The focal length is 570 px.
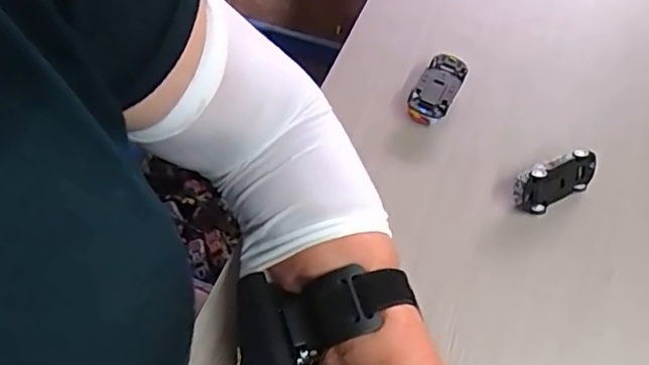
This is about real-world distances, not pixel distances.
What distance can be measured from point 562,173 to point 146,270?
27.6cm

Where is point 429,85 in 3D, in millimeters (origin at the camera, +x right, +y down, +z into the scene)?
(80, -74, 434)

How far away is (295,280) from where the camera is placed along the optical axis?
314 mm

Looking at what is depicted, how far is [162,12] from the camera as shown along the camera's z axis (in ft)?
0.795

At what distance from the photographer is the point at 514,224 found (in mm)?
394

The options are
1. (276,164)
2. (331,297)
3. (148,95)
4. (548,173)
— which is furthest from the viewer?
(548,173)

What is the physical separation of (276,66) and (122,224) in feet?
0.400

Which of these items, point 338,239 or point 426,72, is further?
point 426,72

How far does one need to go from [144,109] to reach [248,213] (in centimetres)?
10.2

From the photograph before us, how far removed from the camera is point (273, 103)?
31.5 cm

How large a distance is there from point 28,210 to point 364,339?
0.603 feet

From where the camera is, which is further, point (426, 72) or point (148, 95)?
point (426, 72)

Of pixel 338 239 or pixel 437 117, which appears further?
pixel 437 117

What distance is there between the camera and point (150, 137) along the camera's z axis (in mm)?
286

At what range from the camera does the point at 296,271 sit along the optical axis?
31.2 cm

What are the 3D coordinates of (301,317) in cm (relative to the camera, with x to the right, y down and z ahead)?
(-1.2, 7.2, 30.5)

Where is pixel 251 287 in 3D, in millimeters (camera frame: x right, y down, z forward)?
(-41, 59, 322)

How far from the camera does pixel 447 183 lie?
1.327 ft

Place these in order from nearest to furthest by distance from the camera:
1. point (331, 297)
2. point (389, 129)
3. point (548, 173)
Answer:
point (331, 297)
point (548, 173)
point (389, 129)

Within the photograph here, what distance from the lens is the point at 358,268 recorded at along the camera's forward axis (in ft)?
0.962

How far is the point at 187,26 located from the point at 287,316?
0.157 metres

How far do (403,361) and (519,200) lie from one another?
170 mm

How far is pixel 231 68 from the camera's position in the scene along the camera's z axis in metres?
0.303
